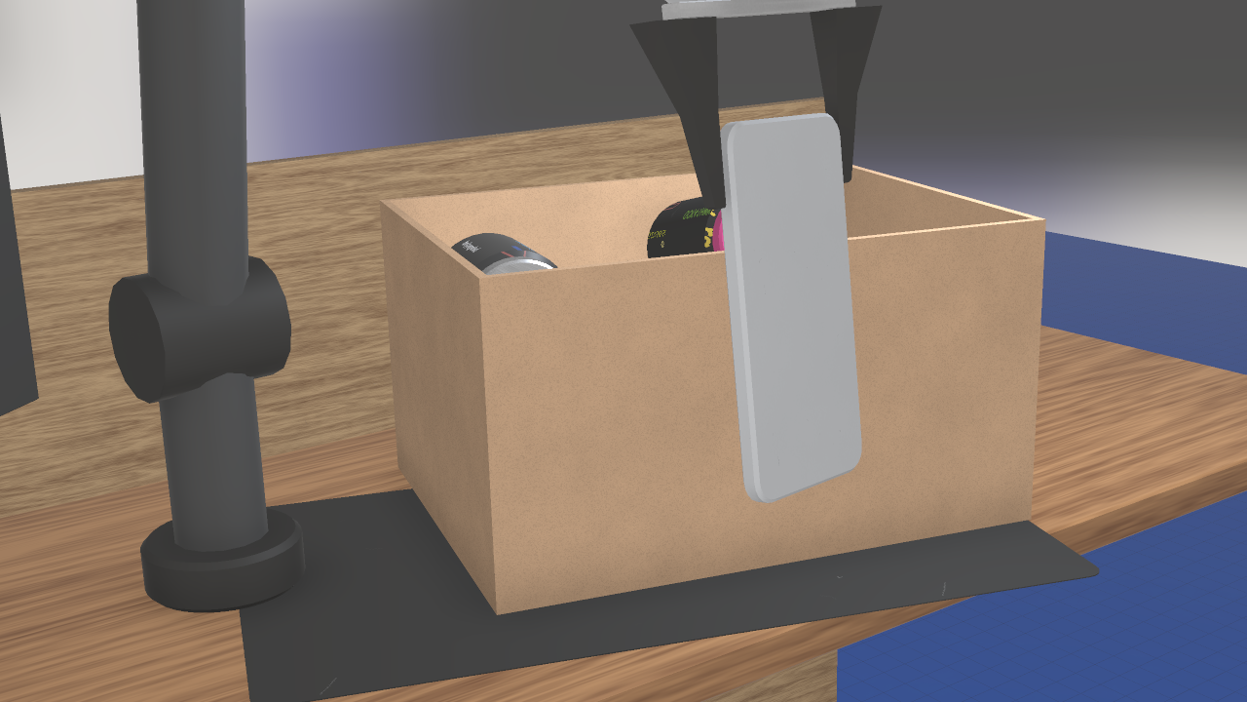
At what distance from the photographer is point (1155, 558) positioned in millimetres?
3162

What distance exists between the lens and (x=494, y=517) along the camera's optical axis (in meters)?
0.95

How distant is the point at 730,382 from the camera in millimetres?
986

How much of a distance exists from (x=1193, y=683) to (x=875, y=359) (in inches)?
75.25

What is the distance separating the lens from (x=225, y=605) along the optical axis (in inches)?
38.56

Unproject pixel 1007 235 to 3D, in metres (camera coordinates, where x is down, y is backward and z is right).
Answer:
(-0.078, -1.032, 0.261)

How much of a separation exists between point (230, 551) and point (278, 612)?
0.170 ft

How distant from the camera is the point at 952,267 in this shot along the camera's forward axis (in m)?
1.02

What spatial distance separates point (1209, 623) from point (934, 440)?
2071mm

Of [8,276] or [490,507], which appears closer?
[490,507]

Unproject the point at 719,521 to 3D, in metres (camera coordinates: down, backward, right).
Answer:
(0.113, -1.009, 0.064)

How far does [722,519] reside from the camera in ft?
3.31

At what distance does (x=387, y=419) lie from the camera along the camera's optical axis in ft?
5.06

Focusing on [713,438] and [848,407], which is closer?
[848,407]

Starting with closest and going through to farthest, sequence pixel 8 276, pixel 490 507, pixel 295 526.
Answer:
pixel 490 507, pixel 295 526, pixel 8 276

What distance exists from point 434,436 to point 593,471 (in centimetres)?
16.7

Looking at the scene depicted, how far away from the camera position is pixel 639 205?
1.25 meters

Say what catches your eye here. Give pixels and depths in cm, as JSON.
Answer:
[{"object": "phone", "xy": [790, 303], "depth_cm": 57.7}]
